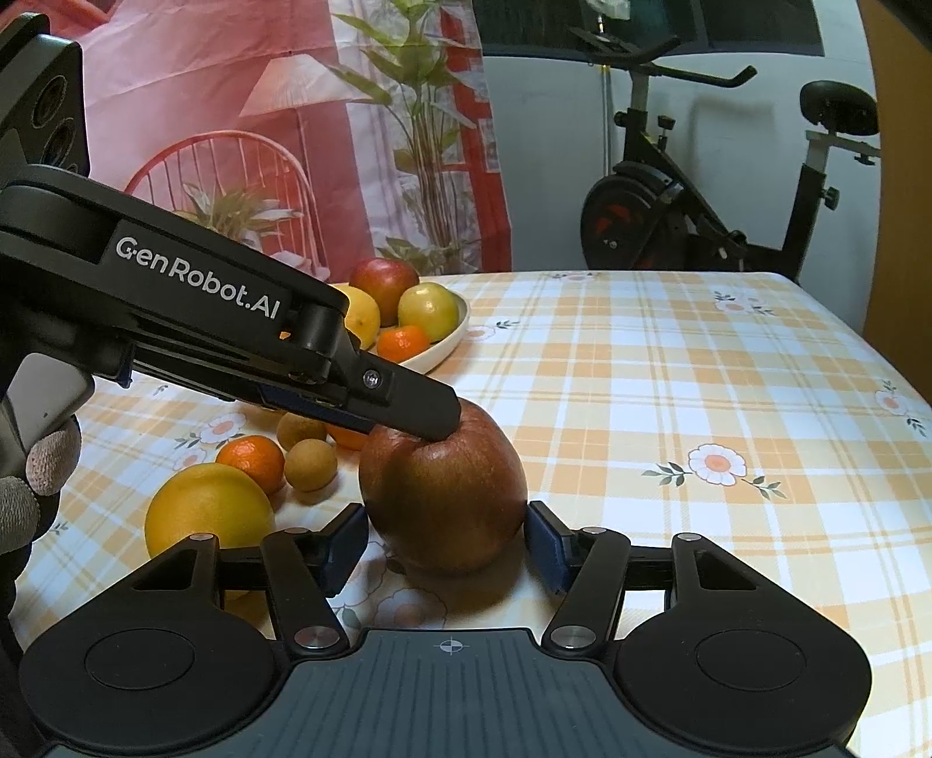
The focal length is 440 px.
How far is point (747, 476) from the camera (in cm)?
16.7
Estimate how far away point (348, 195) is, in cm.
81.8
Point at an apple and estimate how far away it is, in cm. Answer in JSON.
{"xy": [448, 504], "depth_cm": 11.9}
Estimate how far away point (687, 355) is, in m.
0.266
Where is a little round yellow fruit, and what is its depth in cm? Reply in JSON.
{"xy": [364, 319], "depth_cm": 31.1}
